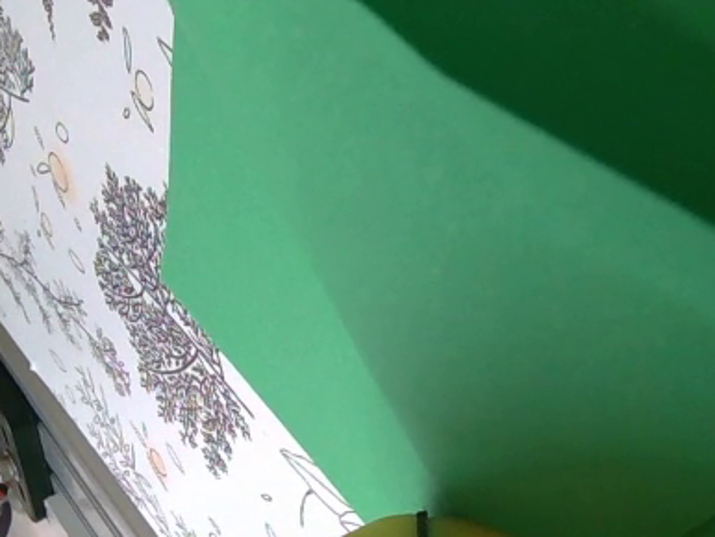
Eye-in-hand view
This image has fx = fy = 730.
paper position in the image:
599,239
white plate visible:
NO
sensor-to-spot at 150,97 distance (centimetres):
11.5
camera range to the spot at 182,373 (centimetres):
14.6
